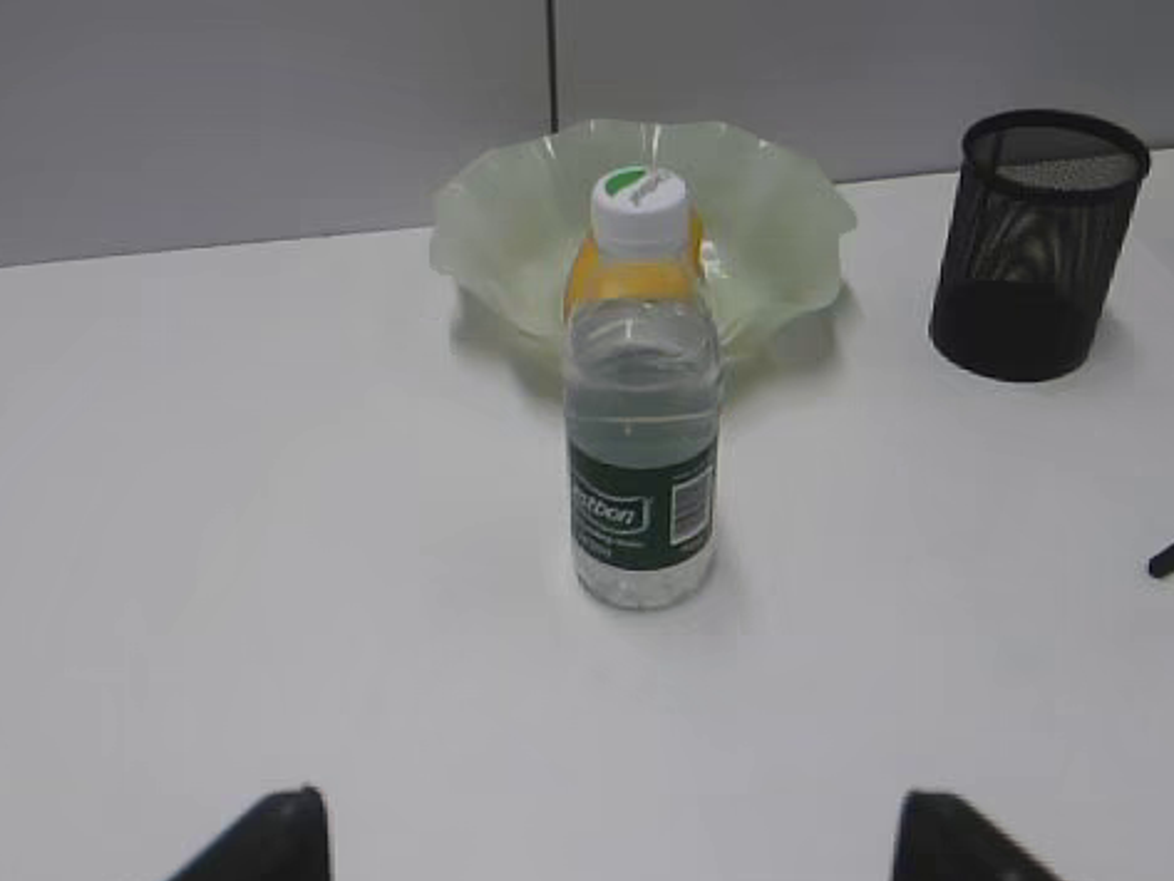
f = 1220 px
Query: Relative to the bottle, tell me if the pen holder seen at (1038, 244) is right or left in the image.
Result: right
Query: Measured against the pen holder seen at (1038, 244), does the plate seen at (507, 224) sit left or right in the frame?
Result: left
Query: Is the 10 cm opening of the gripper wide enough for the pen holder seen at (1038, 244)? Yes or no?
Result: Yes
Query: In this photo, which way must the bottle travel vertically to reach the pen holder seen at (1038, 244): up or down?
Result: up
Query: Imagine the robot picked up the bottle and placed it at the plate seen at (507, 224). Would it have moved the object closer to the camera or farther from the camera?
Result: farther
